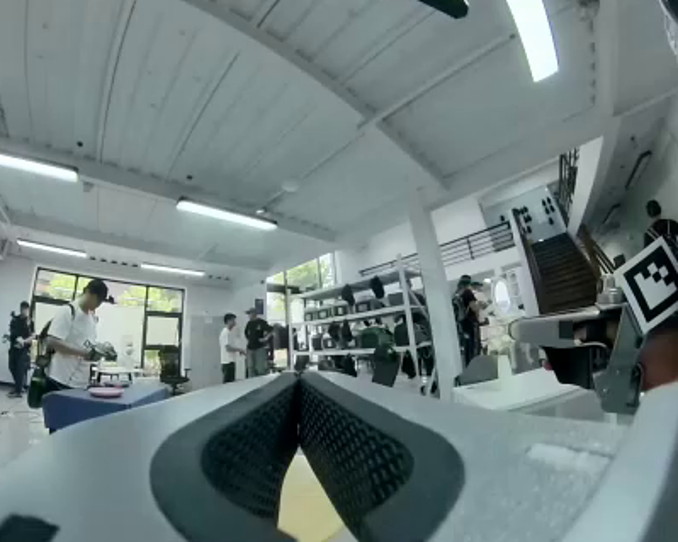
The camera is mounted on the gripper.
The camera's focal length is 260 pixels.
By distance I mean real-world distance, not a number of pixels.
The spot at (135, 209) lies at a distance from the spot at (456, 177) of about 14 ft.
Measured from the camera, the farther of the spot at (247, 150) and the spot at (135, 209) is the spot at (135, 209).
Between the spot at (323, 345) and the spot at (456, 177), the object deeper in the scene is the spot at (323, 345).
